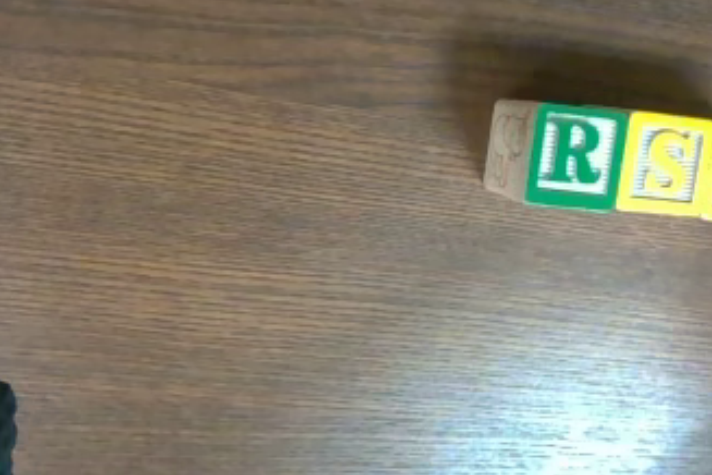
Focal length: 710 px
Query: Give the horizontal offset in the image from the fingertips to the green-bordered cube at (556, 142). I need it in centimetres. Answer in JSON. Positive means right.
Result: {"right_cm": 5.7}
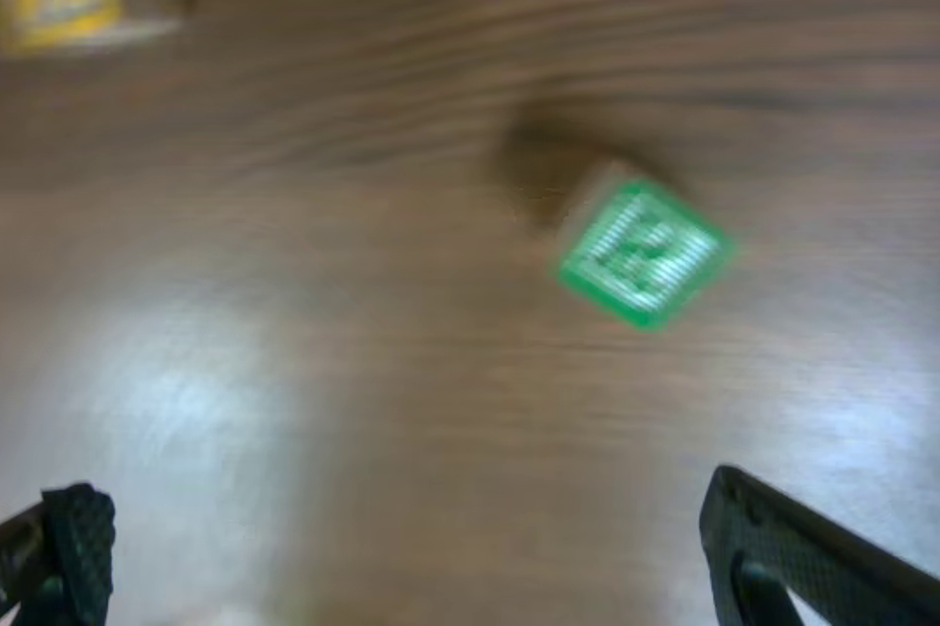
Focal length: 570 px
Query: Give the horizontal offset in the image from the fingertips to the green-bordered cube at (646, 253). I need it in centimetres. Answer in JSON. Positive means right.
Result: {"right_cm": 6.3}
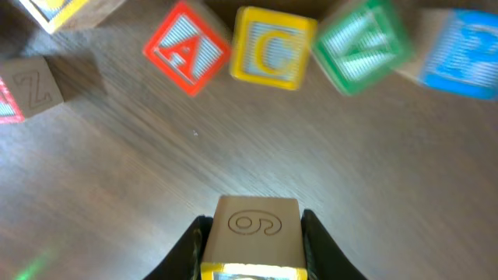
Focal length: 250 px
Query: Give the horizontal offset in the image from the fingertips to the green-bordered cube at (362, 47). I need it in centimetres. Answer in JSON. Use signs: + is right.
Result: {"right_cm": 4.8}
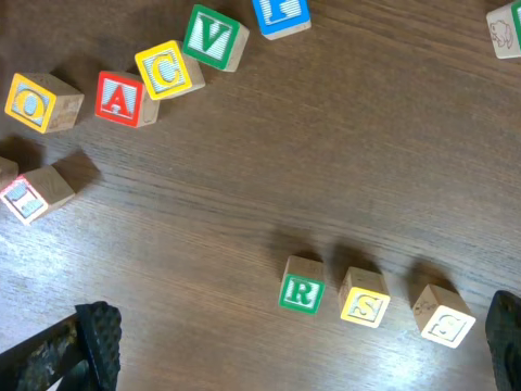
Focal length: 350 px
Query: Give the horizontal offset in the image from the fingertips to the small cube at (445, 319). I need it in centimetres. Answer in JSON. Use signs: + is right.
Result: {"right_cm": 11.6}
